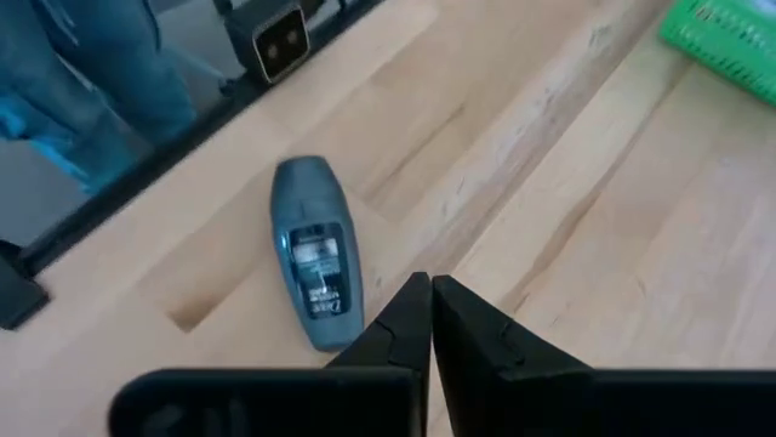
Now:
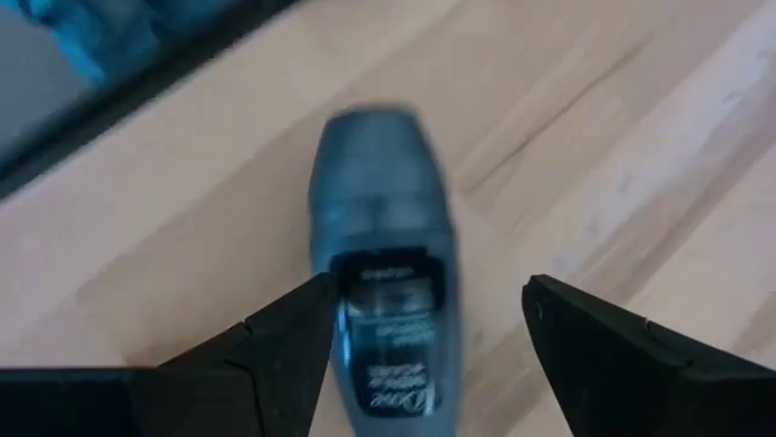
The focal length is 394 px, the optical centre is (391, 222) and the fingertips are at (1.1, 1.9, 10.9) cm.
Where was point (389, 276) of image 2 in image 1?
[313, 238]
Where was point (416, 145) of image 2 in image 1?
[326, 173]
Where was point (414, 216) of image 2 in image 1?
[325, 208]
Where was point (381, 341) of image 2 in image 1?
[314, 275]
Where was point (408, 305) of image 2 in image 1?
[324, 254]
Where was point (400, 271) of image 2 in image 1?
[319, 235]
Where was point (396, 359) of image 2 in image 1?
[323, 284]
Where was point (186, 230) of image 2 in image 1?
[199, 238]
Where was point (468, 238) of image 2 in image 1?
[369, 225]
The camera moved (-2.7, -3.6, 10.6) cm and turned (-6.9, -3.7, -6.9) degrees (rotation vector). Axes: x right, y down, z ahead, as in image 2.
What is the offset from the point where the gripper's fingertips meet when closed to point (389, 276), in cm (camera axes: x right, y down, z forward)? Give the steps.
Match in image 1: (313, 238)
Lens distortion: small
Corrected for the turn = (313, 238) rotated by (6.9, 3.7, 6.9) degrees = (340, 183)
Parallax in y = 183 − 276 = -93 px
Pixels from centre = 183 − 222 = -39 px
Depth = (focal length × move down − pixels from centre × move ahead) / parallax = (394 × (-3.6) − (-39) × 10.6) / (-93) = (-1418.4 − (-413.4)) / (-93) = -1005 / (-93) = 10.8 cm
Right of the camera = (x − centre x) × depth / focal length = (389 − 391) × 10.8 / 394 = -0.1 cm
Down from the camera = (y − centre y) × depth / focal length = (276 − 222) × 10.8 / 394 = 1.5 cm
From the fingertips = (right, down, depth) − fingertips = (-0.1, 1.5, 10.8) − (1.1, 1.9, 10.9) = (-1.2, -0.4, -0.1) cm
Would closing now pinch that exact spot? yes
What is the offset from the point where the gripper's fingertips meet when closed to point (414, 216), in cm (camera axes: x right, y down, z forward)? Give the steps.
Match in image 1: (325, 208)
Lens distortion: small
Corrected for the turn = (325, 208) rotated by (6.9, 3.7, 6.9) degrees = (355, 154)
Parallax in y = 154 − 216 = -62 px
Pixels from centre = 154 − 222 = -68 px
Depth = (focal length × move down − pixels from centre × move ahead) / parallax = (394 × (-3.6) − (-68) × 10.6) / (-62) = (-1418.4 − (-720.8)) / (-62) = -697.6 / (-62) = 11.3 cm
Right of the camera = (x − centre x) × depth / focal length = (414 − 391) × 11.3 / 394 = 0.7 cm
Down from the camera = (y − centre y) × depth / focal length = (216 − 222) × 11.3 / 394 = -0.2 cm
From the fingertips = (right, down, depth) − fingertips = (0.7, -0.2, 11.3) − (1.1, 1.9, 10.9) = (-0.4, -2.1, 0.4) cm
Would closing now pinch that exact spot? maybe
